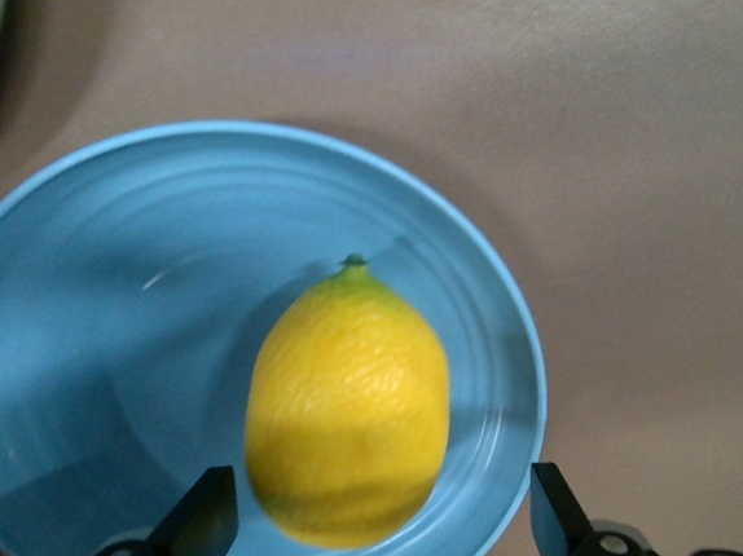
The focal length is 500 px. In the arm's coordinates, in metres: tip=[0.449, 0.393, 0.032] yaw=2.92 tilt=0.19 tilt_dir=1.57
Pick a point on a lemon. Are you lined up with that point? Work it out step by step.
Lemon: pixel (346, 428)
Where the gripper would land: (384, 471)
Gap right in the picture: about -0.008 m
Gap up in the picture: about 0.033 m
Picture right, in the arm's axes = (cos(yaw), sin(yaw)) = (cos(2.92), sin(2.92)) = (-0.976, 0.220)
Picture up, in the arm's axes = (-sin(yaw), cos(yaw)) = (-0.220, -0.976)
Move = gap right * picture right + gap up * picture up = -0.008 * (-0.976, 0.220) + 0.033 * (-0.220, -0.976) = (0.001, -0.034) m
New position = tip + move = (0.449, 0.393) + (0.001, -0.034) = (0.450, 0.359) m
Length of the move = sqrt(0.001^2 + (-0.034)^2) = 0.034 m
Lined up (within 0.02 m)? 0.034 >= 0.02, so no
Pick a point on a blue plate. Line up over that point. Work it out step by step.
Blue plate: pixel (157, 251)
Where the gripper would land: (384, 471)
Gap right in the picture: about -0.072 m
Gap up in the picture: about 0.071 m
Picture right, in the arm's axes = (cos(yaw), sin(yaw)) = (cos(2.92), sin(2.92)) = (-0.976, 0.220)
Picture up, in the arm's axes = (-sin(yaw), cos(yaw)) = (-0.220, -0.976)
Move = gap right * picture right + gap up * picture up = -0.072 * (-0.976, 0.220) + 0.071 * (-0.220, -0.976) = (0.055, -0.085) m
New position = tip + move = (0.449, 0.393) + (0.055, -0.085) = (0.504, 0.308) m
Length of the move = sqrt(0.055^2 + (-0.085)^2) = 0.101 m
Lined up before the move (within 0.02 m)? 0.101 >= 0.02, so no
